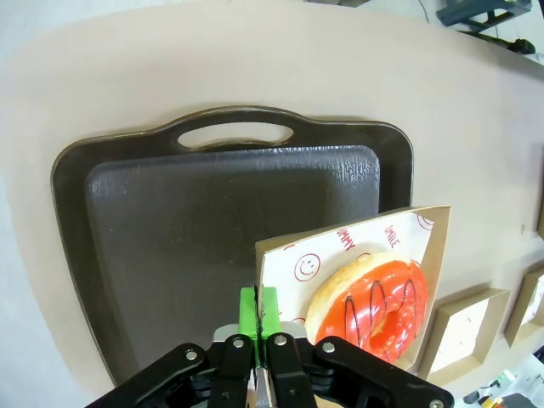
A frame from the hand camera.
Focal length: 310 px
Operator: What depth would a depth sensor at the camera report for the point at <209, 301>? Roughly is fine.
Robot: 265 mm
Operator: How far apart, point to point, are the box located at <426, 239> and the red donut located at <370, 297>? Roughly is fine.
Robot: 65 mm
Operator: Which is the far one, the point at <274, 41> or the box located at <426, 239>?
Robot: the point at <274, 41>
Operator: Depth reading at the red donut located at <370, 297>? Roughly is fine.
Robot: 159 mm
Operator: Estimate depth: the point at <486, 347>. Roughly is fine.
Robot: 359 mm
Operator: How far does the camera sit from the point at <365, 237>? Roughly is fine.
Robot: 167 mm
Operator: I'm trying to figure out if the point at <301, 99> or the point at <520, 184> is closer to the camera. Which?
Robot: the point at <301, 99>
